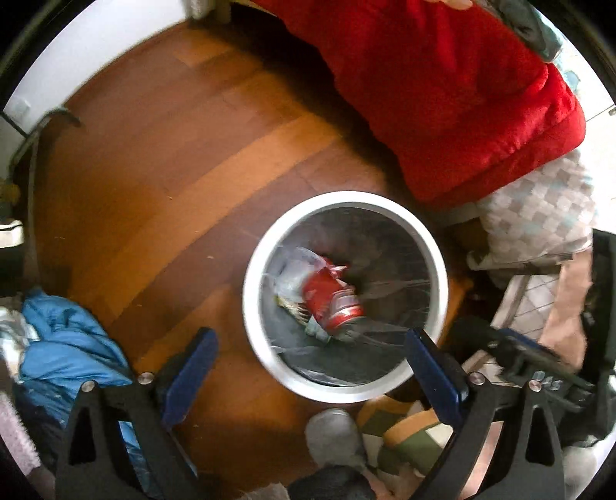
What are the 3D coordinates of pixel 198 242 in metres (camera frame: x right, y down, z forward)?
(-0.250, -0.043, 0.489)

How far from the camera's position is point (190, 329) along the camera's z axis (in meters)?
0.46

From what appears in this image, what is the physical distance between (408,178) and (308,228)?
1.155 feet

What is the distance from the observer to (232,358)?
0.47 m

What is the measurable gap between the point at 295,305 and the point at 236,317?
0.14 metres

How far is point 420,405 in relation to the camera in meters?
0.41

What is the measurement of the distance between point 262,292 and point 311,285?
0.15m

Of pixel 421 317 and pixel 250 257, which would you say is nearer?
pixel 421 317

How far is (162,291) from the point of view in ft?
1.51

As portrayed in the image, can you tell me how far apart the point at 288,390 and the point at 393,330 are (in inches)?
11.74

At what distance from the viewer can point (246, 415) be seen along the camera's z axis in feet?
1.49

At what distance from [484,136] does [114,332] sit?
2.958ft

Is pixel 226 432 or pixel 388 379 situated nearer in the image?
pixel 388 379

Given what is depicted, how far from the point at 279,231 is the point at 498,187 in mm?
432

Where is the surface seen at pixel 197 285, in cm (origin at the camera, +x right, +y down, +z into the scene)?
(-24.8, 5.3, 47.8)

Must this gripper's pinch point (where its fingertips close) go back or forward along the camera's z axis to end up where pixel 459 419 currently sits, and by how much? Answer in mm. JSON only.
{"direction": "back", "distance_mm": 74}

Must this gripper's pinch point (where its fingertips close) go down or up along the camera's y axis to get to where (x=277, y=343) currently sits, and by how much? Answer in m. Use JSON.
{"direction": "down", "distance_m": 0.064}

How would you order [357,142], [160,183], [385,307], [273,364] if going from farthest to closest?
[357,142] > [160,183] > [385,307] > [273,364]

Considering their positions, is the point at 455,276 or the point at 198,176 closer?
the point at 198,176

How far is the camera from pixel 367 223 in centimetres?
30.8

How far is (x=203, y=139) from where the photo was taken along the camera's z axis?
1.705 ft

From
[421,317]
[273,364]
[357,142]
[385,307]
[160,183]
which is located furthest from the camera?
[357,142]

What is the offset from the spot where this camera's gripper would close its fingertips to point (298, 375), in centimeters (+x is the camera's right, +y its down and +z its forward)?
(-1.3, 9.4, 11.5)

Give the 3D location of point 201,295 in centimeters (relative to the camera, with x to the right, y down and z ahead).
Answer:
(-23.7, 7.4, 47.7)

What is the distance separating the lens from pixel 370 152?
1.937 feet

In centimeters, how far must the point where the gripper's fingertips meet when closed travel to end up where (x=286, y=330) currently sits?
24.0

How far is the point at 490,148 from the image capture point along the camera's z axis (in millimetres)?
292
